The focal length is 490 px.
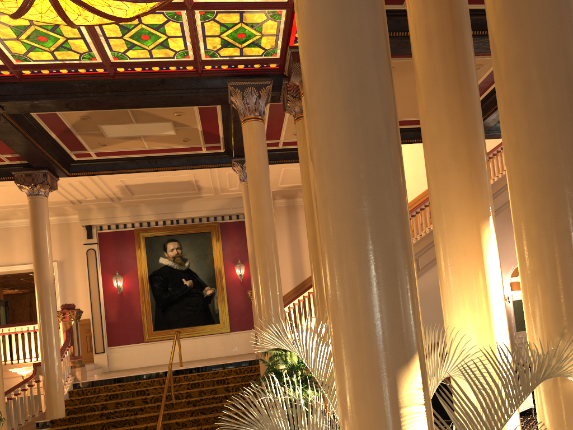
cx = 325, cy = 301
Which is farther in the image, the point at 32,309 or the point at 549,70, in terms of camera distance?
the point at 32,309

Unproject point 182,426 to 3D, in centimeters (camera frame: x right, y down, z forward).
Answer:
(-270, 239, 933)

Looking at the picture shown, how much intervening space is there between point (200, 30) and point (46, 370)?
696cm

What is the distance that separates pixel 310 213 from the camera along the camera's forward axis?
745cm

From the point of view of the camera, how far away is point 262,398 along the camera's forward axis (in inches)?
82.0

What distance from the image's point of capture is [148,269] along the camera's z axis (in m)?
14.7

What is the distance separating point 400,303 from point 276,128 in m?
8.98

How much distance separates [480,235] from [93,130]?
8.59 meters

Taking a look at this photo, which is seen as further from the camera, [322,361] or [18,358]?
[18,358]

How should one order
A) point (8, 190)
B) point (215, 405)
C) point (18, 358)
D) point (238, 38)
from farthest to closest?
point (18, 358)
point (8, 190)
point (215, 405)
point (238, 38)

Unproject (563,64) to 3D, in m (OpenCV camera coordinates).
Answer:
(0.90, -0.91, 1.87)

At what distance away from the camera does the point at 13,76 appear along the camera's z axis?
692 centimetres

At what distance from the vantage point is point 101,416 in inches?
379

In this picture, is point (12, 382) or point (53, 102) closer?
point (53, 102)

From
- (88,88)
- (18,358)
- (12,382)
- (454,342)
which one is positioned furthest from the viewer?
(18,358)

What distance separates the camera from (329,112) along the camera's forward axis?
5.71 ft

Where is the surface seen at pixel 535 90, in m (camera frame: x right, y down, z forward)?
(0.81, -0.82, 1.89)

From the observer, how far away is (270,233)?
7305mm

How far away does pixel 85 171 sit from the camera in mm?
10343

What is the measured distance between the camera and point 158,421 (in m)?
8.28

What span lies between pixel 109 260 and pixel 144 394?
5.94 m

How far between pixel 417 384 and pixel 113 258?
1462cm

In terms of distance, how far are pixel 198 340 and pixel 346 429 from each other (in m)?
13.7
